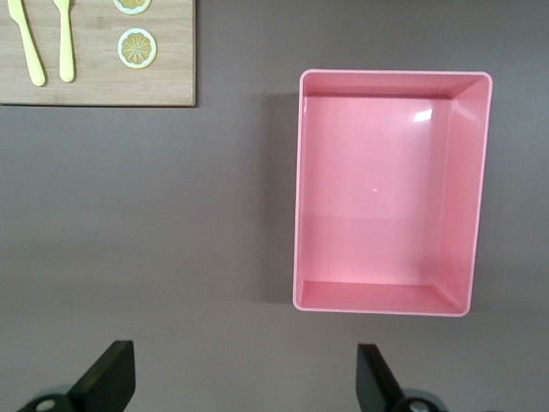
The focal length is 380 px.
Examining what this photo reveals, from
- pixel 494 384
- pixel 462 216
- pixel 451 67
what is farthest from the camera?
pixel 494 384

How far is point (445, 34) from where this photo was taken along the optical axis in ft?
1.840

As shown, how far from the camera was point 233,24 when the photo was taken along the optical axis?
1.888 feet

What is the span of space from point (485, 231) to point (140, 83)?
588mm

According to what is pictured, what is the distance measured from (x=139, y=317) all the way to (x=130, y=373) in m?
0.540

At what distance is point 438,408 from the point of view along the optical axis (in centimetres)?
10.2

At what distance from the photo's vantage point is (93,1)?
574mm

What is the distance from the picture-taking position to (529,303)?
602mm

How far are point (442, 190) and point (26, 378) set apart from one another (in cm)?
78.5

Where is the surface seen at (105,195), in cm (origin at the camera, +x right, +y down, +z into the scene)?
(-27.6, -1.8, 61.8)

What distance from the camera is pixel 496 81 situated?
1.853 feet

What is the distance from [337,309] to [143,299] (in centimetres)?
33.1

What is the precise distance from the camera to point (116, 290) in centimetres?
63.7

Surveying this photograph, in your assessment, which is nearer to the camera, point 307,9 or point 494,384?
point 307,9

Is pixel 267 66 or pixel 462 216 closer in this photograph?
pixel 462 216

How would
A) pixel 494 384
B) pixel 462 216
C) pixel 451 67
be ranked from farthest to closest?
pixel 494 384 → pixel 451 67 → pixel 462 216

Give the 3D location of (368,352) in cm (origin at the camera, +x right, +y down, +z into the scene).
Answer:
(3.4, 5.3, 13.6)

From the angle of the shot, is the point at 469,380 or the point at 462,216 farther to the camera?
the point at 469,380

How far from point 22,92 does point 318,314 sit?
1.946 ft

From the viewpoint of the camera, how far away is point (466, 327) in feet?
2.011

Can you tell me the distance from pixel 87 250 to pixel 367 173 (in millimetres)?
479

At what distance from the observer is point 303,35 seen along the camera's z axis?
0.572 meters

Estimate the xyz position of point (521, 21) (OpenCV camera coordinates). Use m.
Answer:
(0.361, -0.270, 0.553)
